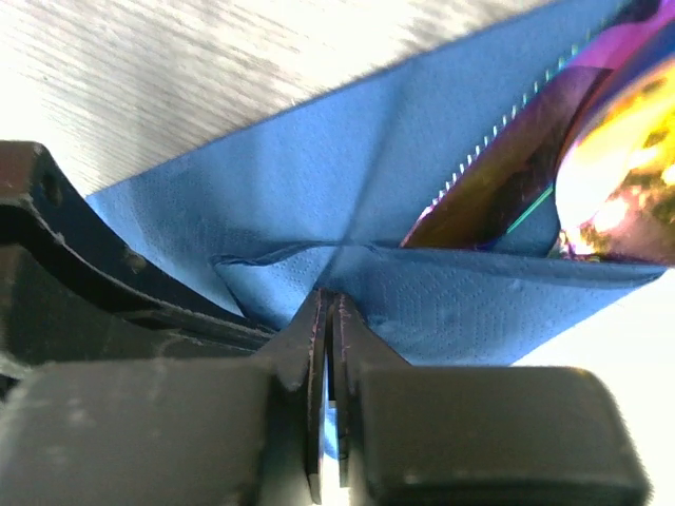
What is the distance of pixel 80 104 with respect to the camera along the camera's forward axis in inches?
5.77

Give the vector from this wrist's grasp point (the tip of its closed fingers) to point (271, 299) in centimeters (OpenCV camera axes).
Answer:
(-2.2, 0.0, 0.5)

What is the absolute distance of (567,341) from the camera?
0.405 feet

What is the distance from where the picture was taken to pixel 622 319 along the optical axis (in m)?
0.11

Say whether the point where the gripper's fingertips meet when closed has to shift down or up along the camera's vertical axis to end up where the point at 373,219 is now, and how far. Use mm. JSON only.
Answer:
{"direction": "up", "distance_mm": 28}

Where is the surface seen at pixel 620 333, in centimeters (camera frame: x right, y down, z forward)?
(7.9, 2.3, 11.5)

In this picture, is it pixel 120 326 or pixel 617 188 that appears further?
pixel 120 326

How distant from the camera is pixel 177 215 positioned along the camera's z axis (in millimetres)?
159

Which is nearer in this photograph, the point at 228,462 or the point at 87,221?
the point at 228,462

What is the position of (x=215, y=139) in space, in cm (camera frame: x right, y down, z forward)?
(-4.0, -3.6, 13.2)

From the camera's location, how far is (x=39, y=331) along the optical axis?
8.1 cm

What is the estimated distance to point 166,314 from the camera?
127mm

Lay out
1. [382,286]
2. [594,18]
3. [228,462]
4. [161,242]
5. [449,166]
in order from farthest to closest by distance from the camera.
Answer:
[161,242] → [382,286] → [449,166] → [594,18] → [228,462]

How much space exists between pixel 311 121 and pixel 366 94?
0.02 m

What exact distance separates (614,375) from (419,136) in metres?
0.09

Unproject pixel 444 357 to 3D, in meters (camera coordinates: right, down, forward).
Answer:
(0.033, 0.033, 0.128)

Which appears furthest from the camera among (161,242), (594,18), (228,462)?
(161,242)

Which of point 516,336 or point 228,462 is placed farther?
point 516,336

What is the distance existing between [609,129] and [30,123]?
198mm

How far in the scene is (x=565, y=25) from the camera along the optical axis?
3.16 inches

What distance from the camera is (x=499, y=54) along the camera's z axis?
0.09m

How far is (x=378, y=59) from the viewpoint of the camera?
9.9cm

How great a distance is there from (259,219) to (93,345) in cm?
6.4

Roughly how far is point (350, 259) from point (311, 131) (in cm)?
4.2

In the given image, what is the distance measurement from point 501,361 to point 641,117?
72mm

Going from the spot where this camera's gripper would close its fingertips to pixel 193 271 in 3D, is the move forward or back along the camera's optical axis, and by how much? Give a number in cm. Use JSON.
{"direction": "forward", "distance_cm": 2.1}

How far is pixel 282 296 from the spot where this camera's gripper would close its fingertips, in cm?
1.8
